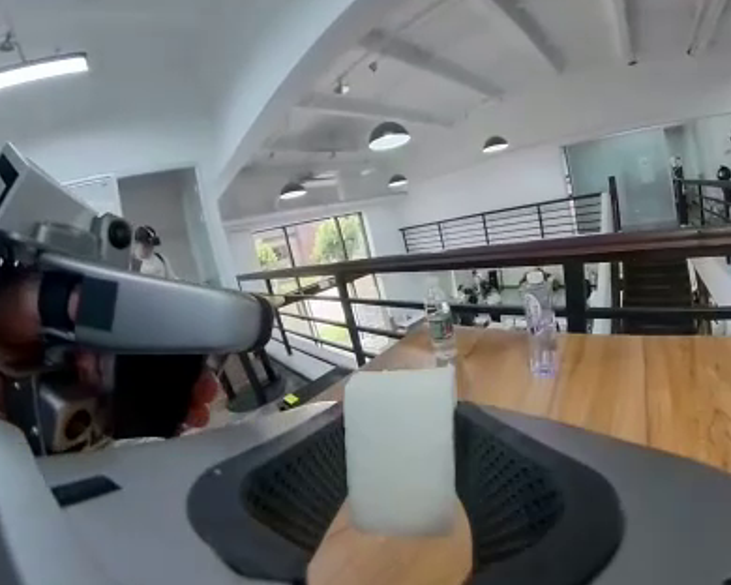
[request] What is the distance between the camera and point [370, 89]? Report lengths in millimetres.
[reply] Point [370, 89] sits about 3506 mm away.
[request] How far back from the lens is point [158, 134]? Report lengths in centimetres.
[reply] Roughly 229.5 cm from the viewpoint.
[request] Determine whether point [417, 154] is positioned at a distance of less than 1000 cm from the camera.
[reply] Yes
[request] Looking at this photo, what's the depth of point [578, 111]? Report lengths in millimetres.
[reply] Looks like 3548 mm.
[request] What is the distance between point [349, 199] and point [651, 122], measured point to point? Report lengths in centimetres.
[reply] I get 598.8 cm.
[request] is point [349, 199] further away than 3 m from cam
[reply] Yes
